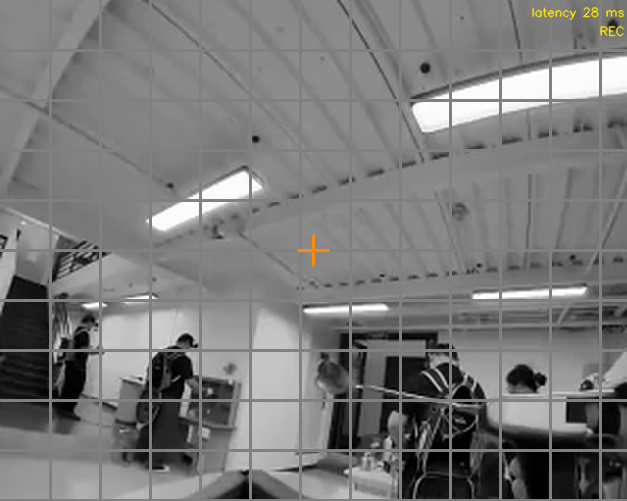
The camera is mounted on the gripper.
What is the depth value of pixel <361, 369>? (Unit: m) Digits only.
5.90
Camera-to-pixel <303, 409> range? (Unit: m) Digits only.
4.77
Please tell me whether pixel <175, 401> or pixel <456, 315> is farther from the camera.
pixel <456, 315>
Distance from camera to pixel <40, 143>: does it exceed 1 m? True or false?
true
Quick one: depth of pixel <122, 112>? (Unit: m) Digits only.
1.99
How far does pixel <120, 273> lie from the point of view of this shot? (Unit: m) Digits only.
4.51
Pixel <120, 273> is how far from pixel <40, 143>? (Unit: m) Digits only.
2.84
